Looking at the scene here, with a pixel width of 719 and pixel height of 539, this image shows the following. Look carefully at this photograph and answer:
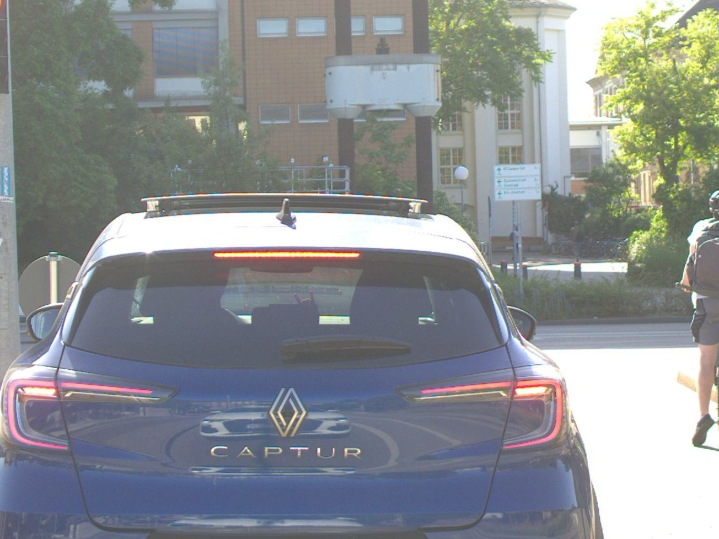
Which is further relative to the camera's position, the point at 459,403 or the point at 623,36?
the point at 623,36

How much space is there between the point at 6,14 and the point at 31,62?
1.85m

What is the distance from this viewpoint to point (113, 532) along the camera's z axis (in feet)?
15.9

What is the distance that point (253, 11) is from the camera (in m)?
79.3

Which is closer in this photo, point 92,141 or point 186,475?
point 186,475

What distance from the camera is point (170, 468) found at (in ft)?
16.0

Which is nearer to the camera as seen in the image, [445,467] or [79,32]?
[445,467]

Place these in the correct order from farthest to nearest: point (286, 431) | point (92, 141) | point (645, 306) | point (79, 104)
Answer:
point (92, 141) > point (79, 104) > point (645, 306) > point (286, 431)

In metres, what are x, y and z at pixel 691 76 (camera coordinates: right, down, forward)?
(13.26, -7.69, 75.54)

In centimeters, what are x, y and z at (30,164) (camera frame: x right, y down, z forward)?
(-929, -294, 5323)

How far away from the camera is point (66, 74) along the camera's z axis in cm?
5384

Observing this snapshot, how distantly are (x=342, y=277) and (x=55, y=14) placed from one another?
50.3 meters

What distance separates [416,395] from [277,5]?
75302mm

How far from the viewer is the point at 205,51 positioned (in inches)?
3129

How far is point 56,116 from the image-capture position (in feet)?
172

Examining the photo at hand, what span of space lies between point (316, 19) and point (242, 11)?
3123mm

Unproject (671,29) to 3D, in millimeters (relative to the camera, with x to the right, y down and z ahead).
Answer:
(12959, -9914, 78428)

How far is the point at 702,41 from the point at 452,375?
7636 cm

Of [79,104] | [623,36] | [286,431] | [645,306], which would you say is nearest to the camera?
[286,431]

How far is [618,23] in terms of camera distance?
78334 millimetres

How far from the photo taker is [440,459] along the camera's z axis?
16.1 feet

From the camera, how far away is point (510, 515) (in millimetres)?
4895

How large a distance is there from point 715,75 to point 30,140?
33.2 metres
